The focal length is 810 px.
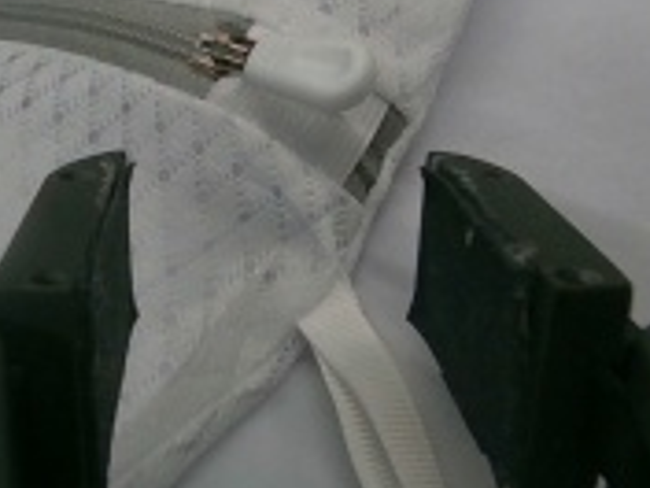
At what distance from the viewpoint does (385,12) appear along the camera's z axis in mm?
139

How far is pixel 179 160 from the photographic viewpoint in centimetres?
13.3

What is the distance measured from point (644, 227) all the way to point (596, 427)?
0.055 meters

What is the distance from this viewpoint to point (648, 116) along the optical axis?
13.2cm

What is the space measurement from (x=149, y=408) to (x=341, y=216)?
39 mm

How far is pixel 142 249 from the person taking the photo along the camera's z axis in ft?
0.416

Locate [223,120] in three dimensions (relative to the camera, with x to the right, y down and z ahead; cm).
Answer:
(-1.7, -2.0, 13.0)

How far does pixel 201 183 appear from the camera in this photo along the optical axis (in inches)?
5.09

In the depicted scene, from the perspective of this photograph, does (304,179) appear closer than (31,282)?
No

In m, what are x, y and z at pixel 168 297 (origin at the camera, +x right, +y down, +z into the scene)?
(-0.024, 0.008, 0.120)

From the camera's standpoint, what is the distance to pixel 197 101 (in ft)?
0.442

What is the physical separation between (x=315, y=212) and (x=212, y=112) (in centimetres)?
2.7

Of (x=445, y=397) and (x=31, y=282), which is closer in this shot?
(x=31, y=282)

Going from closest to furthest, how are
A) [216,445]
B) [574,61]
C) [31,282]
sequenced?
[31,282]
[216,445]
[574,61]

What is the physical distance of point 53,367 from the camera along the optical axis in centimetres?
7.1

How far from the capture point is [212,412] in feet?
0.360

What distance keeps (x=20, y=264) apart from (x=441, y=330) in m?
0.050

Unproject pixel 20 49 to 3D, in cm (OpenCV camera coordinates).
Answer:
(-6.6, -4.2, 16.4)

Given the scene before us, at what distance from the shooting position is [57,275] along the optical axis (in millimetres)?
72

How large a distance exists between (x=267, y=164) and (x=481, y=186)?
4.1 cm

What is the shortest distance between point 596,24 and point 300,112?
5.6cm

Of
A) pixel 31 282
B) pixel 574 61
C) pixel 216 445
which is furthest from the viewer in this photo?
pixel 574 61

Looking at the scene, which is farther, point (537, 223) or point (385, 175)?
point (385, 175)
